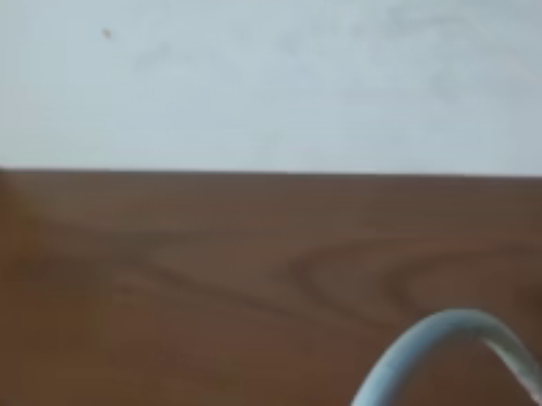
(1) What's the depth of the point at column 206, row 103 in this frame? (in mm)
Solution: The camera is 765 mm from the point at column 206, row 103.
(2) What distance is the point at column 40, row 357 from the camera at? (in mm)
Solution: About 778 mm.
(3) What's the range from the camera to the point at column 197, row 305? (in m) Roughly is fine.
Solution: 0.72 m.
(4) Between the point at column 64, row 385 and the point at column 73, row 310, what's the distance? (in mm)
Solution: Roughly 85 mm in a straight line.
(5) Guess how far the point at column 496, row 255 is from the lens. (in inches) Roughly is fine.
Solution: It's roughly 24 in from the lens.
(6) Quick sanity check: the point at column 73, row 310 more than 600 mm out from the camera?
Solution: yes
